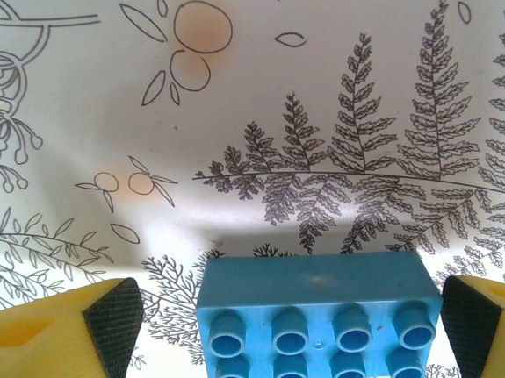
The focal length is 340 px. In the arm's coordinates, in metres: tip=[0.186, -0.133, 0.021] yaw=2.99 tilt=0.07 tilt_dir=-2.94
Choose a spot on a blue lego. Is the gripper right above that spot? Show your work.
Blue lego: pixel (356, 316)
Going straight down, the gripper lands at: (290, 293)
Error right in the picture ≈ 0.016 m
Error up in the picture ≈ -0.001 m
Picture right, in the arm's axes = (cos(yaw), sin(yaw)) = (cos(2.99), sin(2.99)) = (-0.989, 0.151)
Picture up, in the arm's axes = (-sin(yaw), cos(yaw)) = (-0.151, -0.989)
Move = error right * picture right + error up * picture up = 0.016 * (-0.989, 0.151) + (-0.001) * (-0.151, -0.989) = (-0.016, 0.003) m
New position = tip + move = (0.186, -0.133) + (-0.016, 0.003) = (0.170, -0.130) m
Distance to move = sqrt((-0.016)^2 + 0.003^2) = 0.016 m
Lined up (within 0.02 m)? 0.016 < 0.02, so yes
